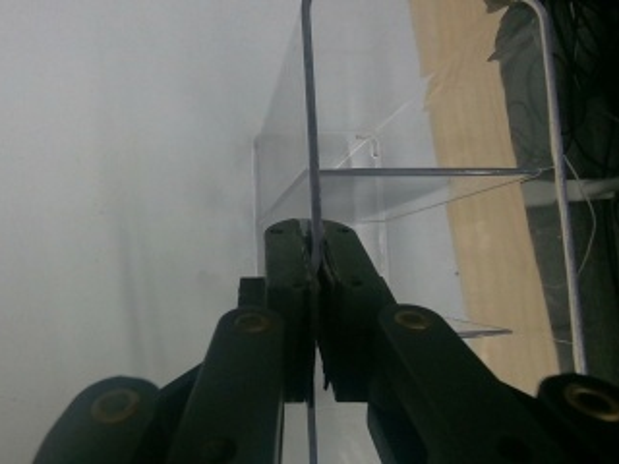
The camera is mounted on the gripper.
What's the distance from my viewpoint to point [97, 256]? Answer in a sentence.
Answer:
Point [97, 256] sits about 153 millimetres away.
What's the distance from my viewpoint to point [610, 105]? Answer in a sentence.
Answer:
Point [610, 105] sits about 1440 millimetres away.
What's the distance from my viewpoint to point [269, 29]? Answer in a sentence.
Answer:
Point [269, 29] sits about 198 millimetres away.
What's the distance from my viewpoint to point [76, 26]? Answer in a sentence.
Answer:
Point [76, 26] sits about 157 millimetres away.
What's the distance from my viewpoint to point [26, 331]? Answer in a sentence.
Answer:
Point [26, 331] sits about 139 millimetres away.
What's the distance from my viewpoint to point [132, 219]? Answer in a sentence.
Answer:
Point [132, 219] sits about 160 millimetres away.
